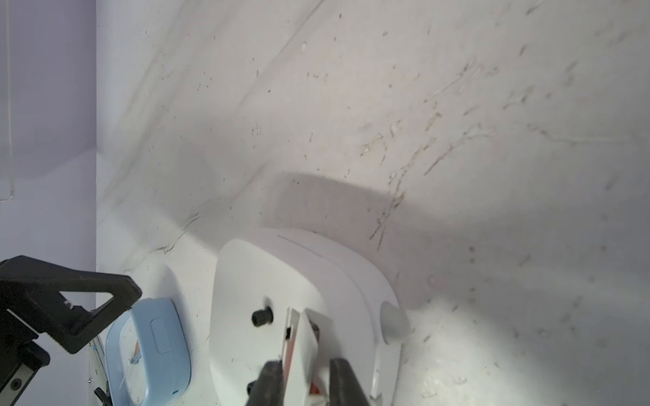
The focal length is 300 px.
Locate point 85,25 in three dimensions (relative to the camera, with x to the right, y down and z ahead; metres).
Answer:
(-0.443, -0.305, 0.525)

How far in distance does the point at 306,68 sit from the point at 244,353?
135mm

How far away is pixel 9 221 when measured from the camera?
499 mm

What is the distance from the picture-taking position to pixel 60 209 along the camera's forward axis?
21.55 inches

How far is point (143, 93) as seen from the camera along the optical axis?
1.117ft

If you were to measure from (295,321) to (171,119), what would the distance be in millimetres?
249

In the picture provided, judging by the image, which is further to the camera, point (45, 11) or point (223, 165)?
point (45, 11)

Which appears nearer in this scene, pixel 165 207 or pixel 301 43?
pixel 301 43

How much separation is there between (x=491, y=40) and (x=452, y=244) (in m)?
0.064

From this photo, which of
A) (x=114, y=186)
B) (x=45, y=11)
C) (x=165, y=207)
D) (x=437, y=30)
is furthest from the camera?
(x=45, y=11)

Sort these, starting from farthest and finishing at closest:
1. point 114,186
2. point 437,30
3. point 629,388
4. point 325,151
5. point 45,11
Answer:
point 45,11
point 114,186
point 325,151
point 437,30
point 629,388

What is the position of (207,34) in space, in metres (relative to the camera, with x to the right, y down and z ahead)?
(-0.092, -0.123, 0.230)

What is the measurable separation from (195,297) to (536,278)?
24.6cm

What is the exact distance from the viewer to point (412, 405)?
12.5 centimetres

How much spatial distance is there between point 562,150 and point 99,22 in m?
0.678

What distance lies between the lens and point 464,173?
0.110 metres

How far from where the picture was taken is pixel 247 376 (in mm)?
136

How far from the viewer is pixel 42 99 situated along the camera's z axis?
19.74 inches

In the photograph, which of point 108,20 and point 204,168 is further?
point 108,20

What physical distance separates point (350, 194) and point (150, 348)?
22.8 cm

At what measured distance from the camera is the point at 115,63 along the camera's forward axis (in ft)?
1.408

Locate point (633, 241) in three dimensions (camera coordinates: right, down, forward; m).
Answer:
(0.078, 0.009, 0.084)

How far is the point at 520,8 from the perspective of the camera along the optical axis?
9.8cm
